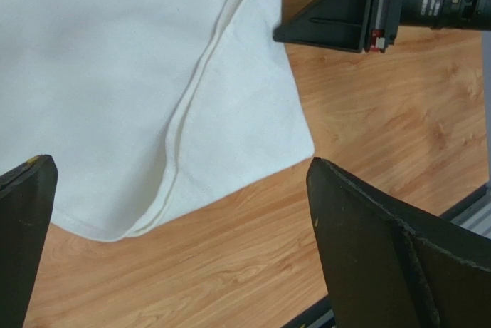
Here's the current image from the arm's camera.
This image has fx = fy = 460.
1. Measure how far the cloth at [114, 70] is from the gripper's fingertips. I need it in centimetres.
approx. 21.5 cm
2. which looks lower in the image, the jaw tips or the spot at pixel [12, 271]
the spot at pixel [12, 271]
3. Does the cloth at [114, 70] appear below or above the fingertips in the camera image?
above
